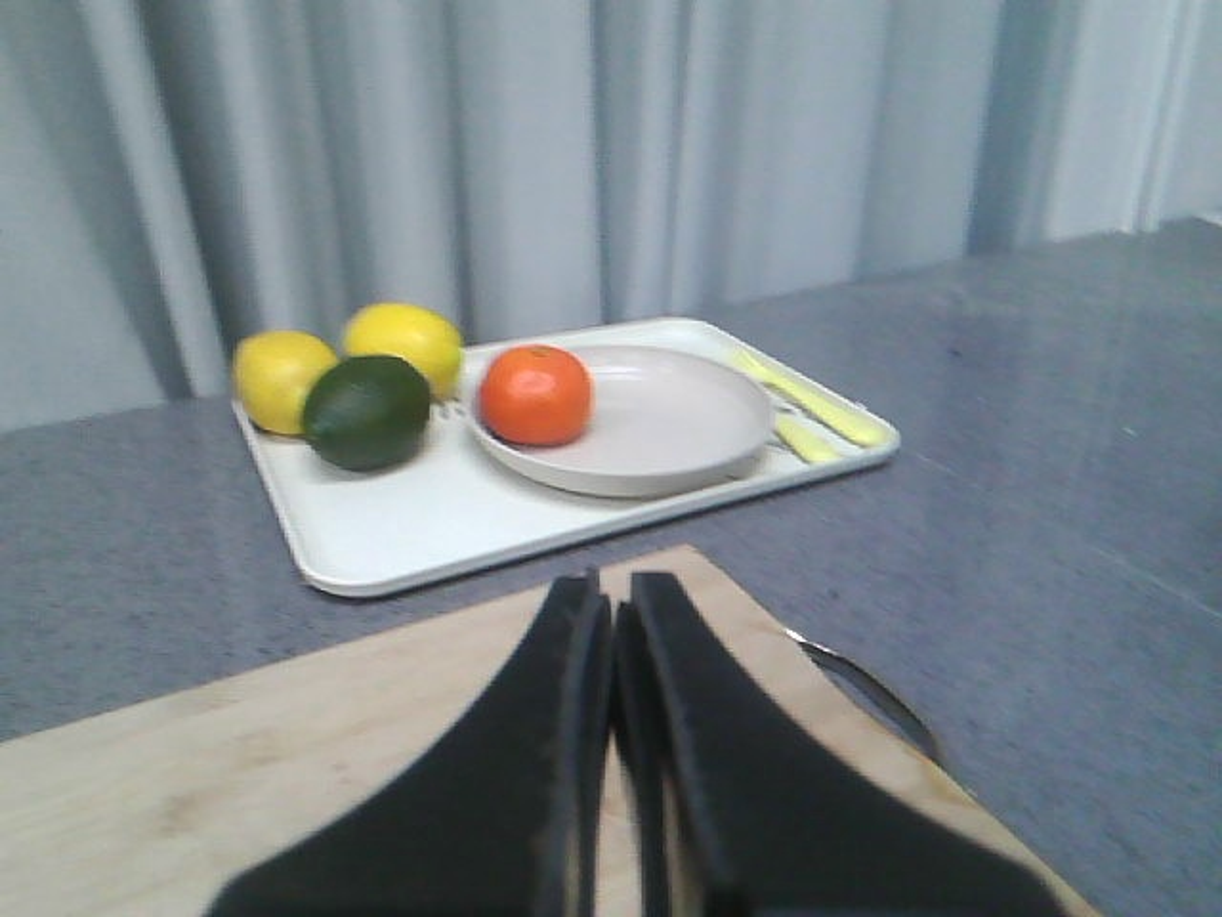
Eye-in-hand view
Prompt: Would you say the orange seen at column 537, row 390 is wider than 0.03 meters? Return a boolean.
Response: true

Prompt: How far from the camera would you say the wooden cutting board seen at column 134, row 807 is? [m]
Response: 0.320 meters

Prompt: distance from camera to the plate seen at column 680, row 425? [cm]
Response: 63.0 centimeters

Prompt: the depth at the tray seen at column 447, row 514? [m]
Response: 0.519 meters

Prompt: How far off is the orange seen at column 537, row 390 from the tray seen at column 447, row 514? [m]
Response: 0.093 meters

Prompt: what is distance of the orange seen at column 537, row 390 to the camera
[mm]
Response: 559 millimeters

